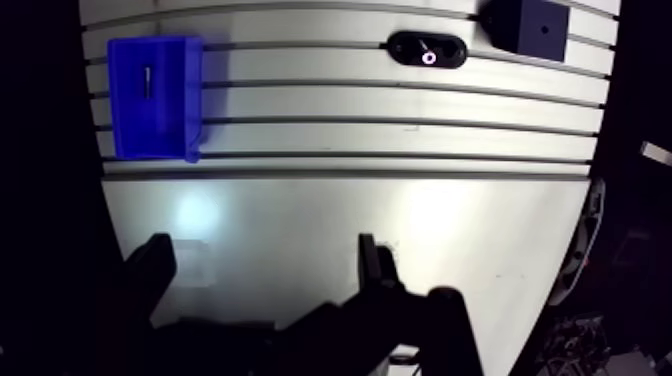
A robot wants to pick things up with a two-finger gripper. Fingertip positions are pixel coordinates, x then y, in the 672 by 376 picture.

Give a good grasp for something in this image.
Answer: [[428, 78], [439, 29]]

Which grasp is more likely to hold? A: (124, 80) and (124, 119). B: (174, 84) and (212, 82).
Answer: B

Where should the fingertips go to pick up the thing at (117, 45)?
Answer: [[174, 93], [212, 99]]

